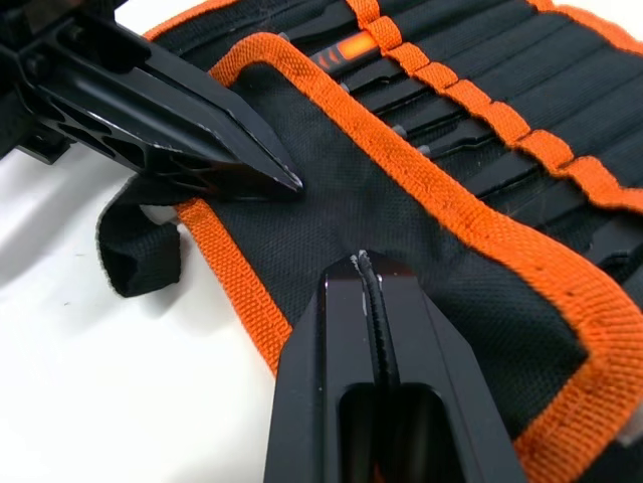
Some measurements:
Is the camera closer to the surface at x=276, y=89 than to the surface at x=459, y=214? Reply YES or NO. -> NO.
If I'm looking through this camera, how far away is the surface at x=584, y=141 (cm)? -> 11.2 centimetres.
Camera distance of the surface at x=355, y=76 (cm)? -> 14.1 centimetres.
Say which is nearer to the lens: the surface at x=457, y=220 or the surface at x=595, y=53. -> The surface at x=457, y=220.
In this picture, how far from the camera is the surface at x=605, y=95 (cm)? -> 12.3 centimetres.
